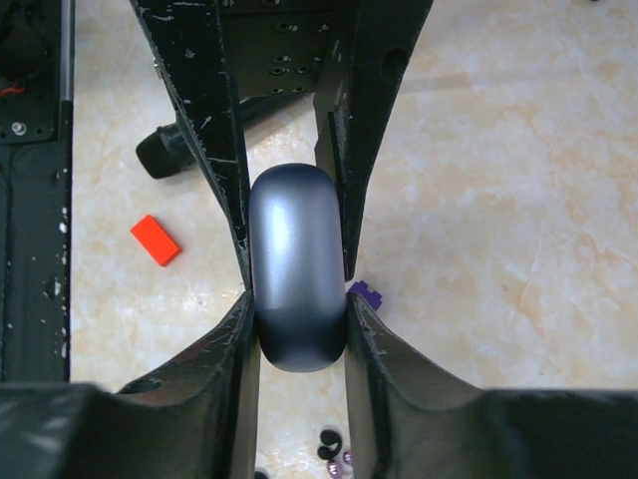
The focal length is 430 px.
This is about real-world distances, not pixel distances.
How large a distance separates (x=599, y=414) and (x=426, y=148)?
445 millimetres

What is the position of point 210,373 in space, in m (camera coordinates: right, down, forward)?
(-0.020, 0.025, 0.079)

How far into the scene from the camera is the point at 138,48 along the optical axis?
1.601 feet

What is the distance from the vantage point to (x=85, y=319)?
433 mm

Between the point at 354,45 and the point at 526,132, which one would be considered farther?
the point at 526,132

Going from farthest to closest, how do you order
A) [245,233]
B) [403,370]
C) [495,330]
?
[495,330], [245,233], [403,370]

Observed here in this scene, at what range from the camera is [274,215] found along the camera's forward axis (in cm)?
12.4

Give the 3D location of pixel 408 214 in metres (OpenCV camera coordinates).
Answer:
(0.091, -0.026, 0.442)

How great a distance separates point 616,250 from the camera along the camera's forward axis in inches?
16.87

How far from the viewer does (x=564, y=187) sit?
1.451 feet

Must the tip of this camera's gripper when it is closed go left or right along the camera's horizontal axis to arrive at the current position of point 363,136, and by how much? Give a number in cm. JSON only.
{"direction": "right", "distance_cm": 1.8}

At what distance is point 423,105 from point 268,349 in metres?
0.403

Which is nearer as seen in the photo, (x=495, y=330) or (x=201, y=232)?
(x=495, y=330)

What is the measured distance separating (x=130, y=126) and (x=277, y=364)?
42.6 centimetres

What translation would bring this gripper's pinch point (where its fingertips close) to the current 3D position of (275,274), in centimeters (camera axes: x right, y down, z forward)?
(-0.8, -1.1, -2.6)

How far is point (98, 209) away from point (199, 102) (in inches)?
15.45

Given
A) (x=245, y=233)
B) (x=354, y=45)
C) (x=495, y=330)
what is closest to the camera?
(x=354, y=45)

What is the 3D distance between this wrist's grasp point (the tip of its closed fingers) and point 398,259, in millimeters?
297

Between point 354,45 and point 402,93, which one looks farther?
point 402,93

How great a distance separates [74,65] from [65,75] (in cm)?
1.6

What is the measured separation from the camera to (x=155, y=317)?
0.431m

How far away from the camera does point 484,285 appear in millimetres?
426

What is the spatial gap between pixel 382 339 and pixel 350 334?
0.78 inches

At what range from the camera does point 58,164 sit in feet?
1.519

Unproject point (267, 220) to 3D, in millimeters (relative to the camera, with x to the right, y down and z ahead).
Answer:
(-15, -6, 125)

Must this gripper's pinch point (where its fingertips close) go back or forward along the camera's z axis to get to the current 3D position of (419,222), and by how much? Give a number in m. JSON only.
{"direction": "forward", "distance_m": 0.291}

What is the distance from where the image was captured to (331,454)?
0.392 m
